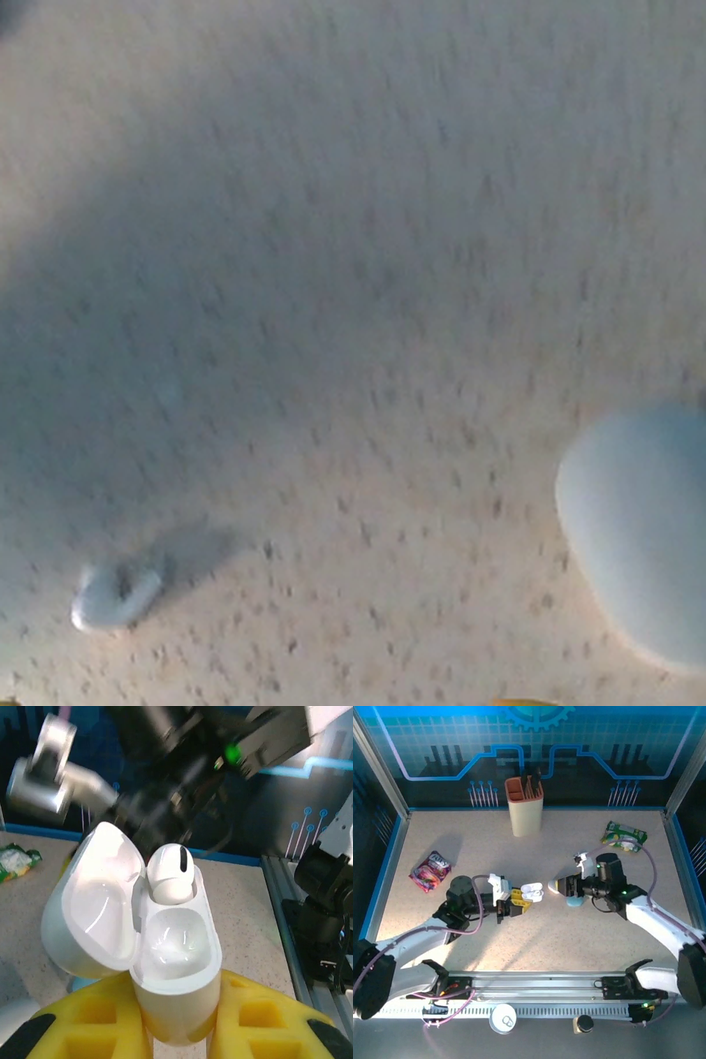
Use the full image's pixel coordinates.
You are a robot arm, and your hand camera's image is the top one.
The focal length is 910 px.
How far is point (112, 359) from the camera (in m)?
0.335
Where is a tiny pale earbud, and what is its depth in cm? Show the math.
Pixel: (114, 593)
Opposite edges: (73, 599), (161, 593)
Size in pixels = sqrt((161 - 73)^2 + (599 - 593)^2) = 88 px
Actual size: about 2.8 cm
Distance = focal length * actual size / size in pixels = 910 * 2.8 / 88 = 29.0 cm
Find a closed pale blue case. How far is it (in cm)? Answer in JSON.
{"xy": [679, 535], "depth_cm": 18.8}
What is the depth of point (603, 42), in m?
0.273
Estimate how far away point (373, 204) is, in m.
0.296
